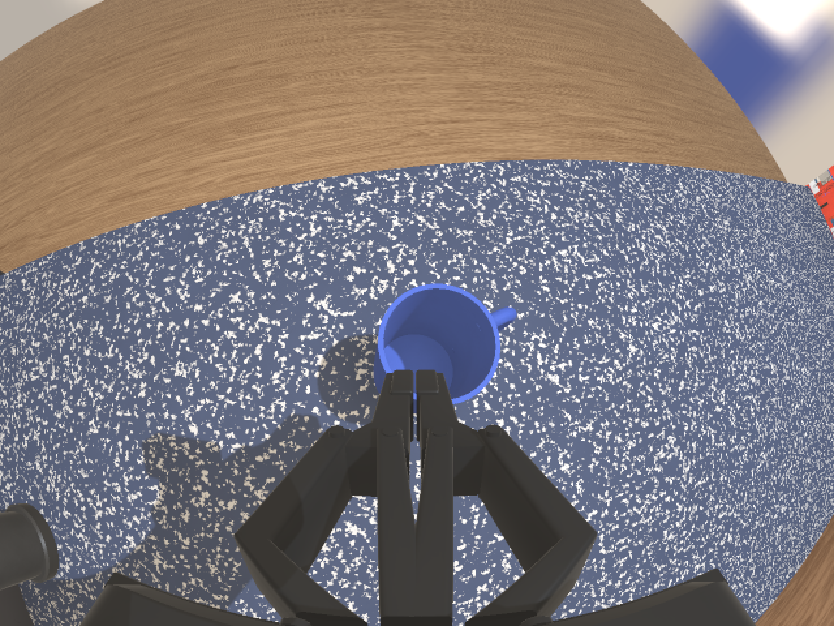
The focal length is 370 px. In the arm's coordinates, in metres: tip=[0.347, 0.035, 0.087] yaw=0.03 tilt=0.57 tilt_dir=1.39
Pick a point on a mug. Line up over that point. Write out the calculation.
Mug: at (441, 338)
Spot straight below the gripper: (389, 411)
Gap right in the picture: about 0.042 m
Gap up in the picture: about 0.059 m
Picture right, in the arm's axes = (cos(yaw), sin(yaw)) = (cos(0.03), sin(0.03)) = (1.000, 0.030)
Picture up, in the arm's axes = (-sin(yaw), cos(yaw)) = (-0.030, 1.000)
Move = gap right * picture right + gap up * picture up = 0.042 * (1.000, 0.030) + 0.059 * (-0.030, 1.000) = (0.040, 0.060) m
New position = tip + move = (0.347, 0.035) + (0.040, 0.060) = (0.387, 0.095) m
Length of the move = sqrt(0.040^2 + 0.060^2) = 0.072 m
Lined up before the move (within 0.02 m)? 0.072 >= 0.02, so no
